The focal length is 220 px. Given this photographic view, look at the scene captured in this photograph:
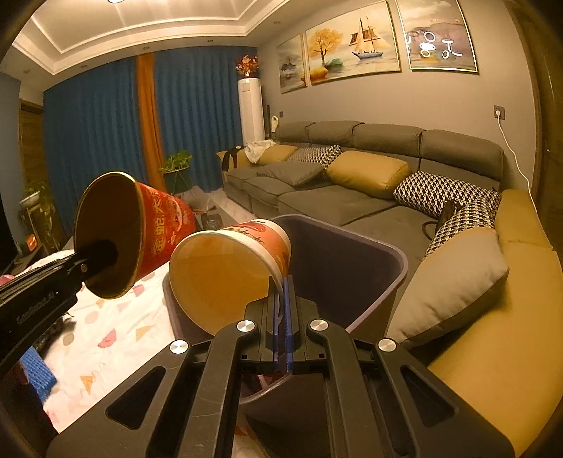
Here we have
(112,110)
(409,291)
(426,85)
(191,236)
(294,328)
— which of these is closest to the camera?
(294,328)

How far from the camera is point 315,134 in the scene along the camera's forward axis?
211.8 cm

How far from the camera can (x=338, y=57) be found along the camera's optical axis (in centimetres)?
166.6

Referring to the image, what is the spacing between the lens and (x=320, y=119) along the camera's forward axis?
7.445ft

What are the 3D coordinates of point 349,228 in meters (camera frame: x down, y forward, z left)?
(-0.011, 1.010, -0.335)

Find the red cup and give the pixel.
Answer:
[141,233]

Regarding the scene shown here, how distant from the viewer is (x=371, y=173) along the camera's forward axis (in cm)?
135.5

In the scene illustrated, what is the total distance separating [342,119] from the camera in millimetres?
1995

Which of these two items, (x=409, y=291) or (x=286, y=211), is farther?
(x=286, y=211)

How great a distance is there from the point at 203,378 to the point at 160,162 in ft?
10.997

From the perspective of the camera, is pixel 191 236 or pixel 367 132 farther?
pixel 367 132

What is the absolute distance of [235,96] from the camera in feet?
9.705

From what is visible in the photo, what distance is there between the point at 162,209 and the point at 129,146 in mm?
3296

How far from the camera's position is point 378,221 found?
3.398ft

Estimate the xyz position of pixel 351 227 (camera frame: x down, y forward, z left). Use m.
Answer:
(-0.016, 1.014, -0.347)

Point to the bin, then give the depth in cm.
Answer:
[352, 268], 26.2 cm

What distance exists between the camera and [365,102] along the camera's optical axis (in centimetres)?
167.1

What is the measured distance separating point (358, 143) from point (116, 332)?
6.363ft

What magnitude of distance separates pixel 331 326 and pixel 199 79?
362.7 centimetres
